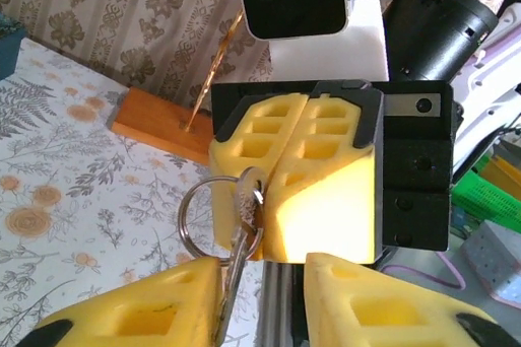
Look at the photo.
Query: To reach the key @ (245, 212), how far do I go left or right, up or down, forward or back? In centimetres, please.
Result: left 0.4 centimetres, then up 1.2 centimetres, then forward 0.7 centimetres
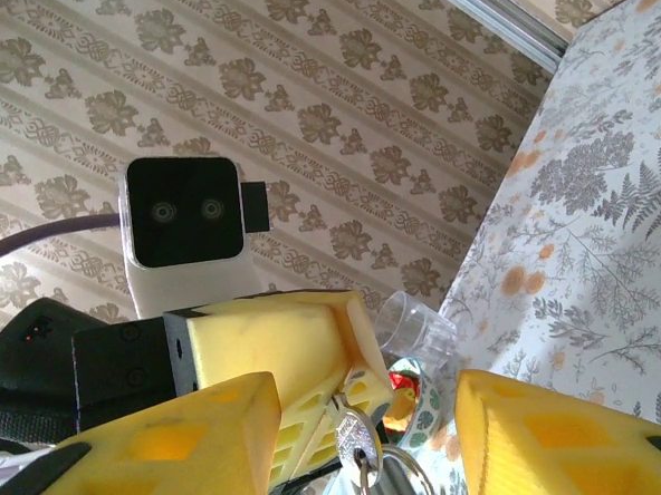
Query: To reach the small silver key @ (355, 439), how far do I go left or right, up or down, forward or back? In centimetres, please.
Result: left 0.2 centimetres, then down 2.4 centimetres, then forward 0.7 centimetres
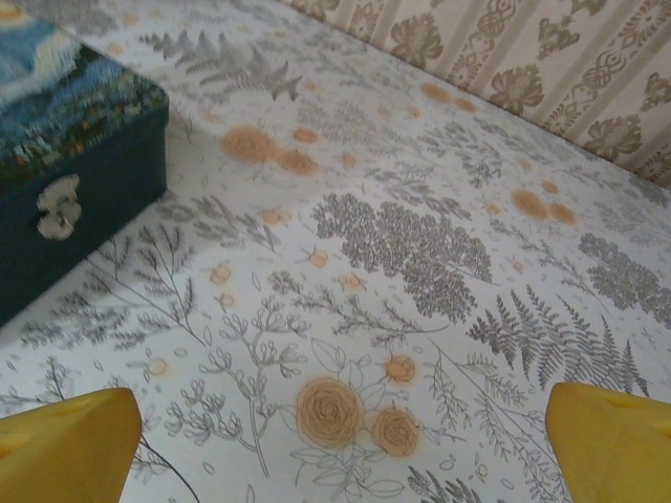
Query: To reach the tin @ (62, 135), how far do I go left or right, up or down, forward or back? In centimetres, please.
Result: left 13.2 centimetres, then up 4.0 centimetres, then forward 13.0 centimetres
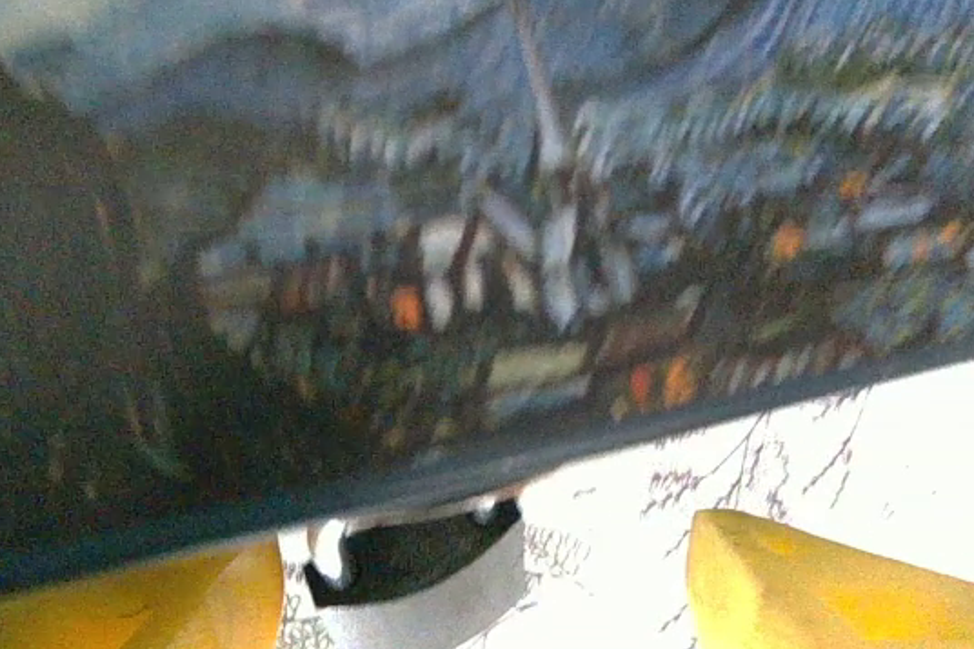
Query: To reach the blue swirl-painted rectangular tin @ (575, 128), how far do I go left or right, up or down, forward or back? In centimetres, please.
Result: right 0.7 centimetres, then up 5.8 centimetres, then back 0.8 centimetres
